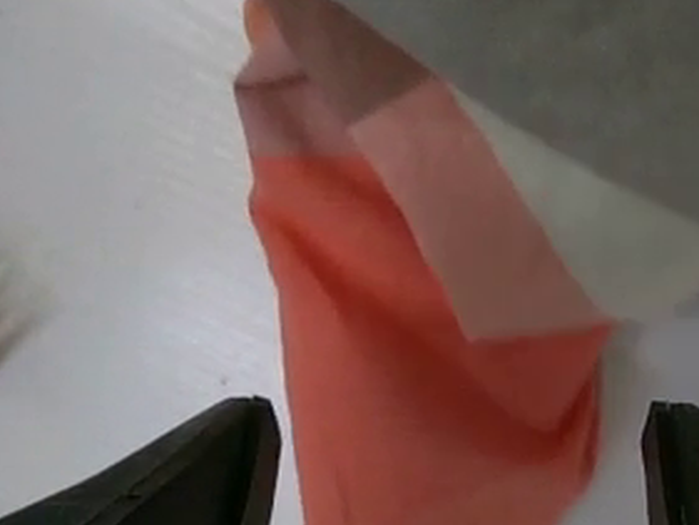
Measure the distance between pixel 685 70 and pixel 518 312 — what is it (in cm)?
5.9

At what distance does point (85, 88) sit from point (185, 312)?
0.179ft

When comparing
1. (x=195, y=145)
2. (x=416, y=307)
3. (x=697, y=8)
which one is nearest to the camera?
(x=697, y=8)

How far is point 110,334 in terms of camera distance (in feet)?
0.799

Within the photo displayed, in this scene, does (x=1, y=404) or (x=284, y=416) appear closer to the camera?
(x=284, y=416)

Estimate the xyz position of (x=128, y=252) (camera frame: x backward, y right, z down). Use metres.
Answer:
(-0.236, -0.050, -0.002)

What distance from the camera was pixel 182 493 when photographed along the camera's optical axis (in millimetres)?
117

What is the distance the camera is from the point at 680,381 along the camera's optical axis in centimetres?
19.9

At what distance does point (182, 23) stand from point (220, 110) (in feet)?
0.065

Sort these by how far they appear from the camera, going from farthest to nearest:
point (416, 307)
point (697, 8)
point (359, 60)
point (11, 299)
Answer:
1. point (11, 299)
2. point (416, 307)
3. point (359, 60)
4. point (697, 8)

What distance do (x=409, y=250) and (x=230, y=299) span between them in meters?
0.061

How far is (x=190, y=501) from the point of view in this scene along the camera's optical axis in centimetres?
11.9

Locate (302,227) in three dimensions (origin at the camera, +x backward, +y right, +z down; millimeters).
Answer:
(-192, -9, -7)

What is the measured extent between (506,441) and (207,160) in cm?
9.0

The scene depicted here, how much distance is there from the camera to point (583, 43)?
139 mm

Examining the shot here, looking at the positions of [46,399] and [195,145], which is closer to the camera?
[195,145]

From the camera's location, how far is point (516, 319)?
18.5 cm

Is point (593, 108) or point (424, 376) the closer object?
point (593, 108)

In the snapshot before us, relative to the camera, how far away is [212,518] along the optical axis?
12.9 centimetres

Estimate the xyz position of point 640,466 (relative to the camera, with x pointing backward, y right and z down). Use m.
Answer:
(-0.206, 0.063, 0.045)

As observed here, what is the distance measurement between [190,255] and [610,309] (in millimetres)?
98

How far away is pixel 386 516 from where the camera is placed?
202mm

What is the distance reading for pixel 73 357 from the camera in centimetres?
24.8
